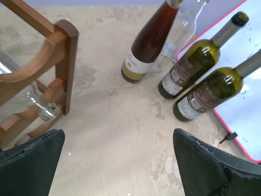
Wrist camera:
fingers to the green bottle at <216, 89> forward along the tool axis (metres) ... 0.213
the green bottle at <216, 89> left/right from fingers (metres; positive means right) ... +0.208
